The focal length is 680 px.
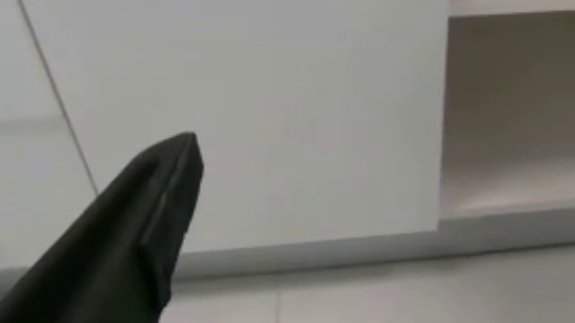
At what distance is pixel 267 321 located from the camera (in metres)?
0.90

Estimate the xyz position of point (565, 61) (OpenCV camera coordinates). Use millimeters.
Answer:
(440, -161, 1037)

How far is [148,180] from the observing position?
4.65 inches

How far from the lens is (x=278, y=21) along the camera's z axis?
0.67m

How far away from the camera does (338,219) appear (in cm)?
83.4

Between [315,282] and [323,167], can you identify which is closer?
[323,167]

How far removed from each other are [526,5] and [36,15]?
467 mm

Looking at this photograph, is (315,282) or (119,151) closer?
(119,151)

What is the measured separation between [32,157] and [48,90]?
0.09 m

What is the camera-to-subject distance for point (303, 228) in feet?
2.76

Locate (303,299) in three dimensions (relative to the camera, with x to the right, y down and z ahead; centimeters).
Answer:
(2.3, 18.5, 92.2)

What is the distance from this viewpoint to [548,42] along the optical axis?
3.523ft

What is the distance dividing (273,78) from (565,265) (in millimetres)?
500

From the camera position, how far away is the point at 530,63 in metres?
1.04

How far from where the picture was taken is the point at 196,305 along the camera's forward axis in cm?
93.6

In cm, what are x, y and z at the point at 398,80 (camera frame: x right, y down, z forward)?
(11.8, -8.5, 71.6)

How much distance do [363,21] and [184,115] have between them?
20.8 centimetres

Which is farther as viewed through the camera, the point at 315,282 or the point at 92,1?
the point at 315,282

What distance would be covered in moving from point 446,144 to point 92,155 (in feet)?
1.50

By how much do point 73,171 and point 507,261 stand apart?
563 mm

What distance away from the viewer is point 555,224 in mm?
908
